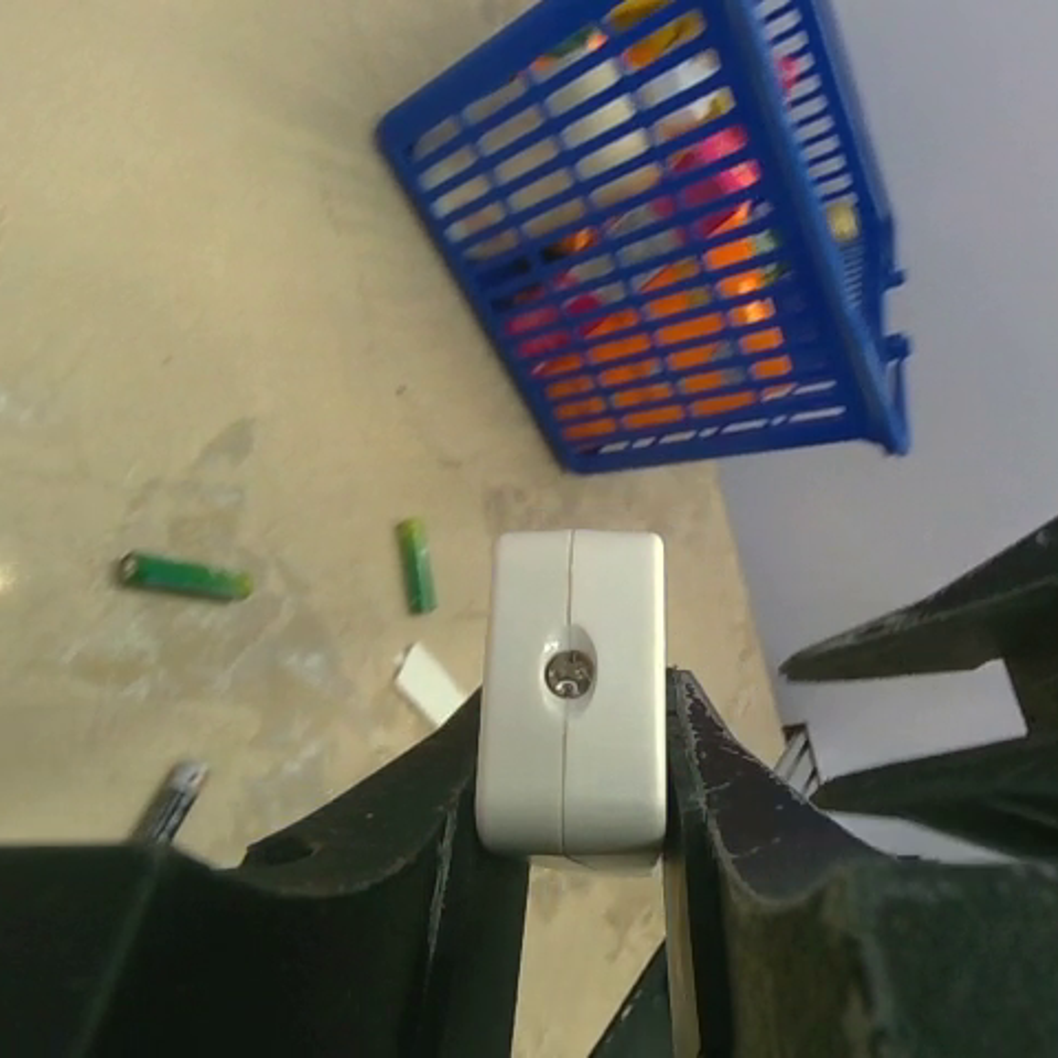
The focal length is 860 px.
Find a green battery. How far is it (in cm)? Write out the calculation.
Pixel: (139, 571)
Edge pixels: (117, 566), (249, 592)
Size in the image = sqrt((249 - 117)^2 + (592 - 566)^2) = 135 px
Physical size: about 4.3 cm
Distance from the camera = focal length * physical size / size in the image = 860 * 4.3 / 135 = 27.4 cm
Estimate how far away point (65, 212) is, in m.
0.280
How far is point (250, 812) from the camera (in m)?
0.294
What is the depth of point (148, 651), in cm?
27.4
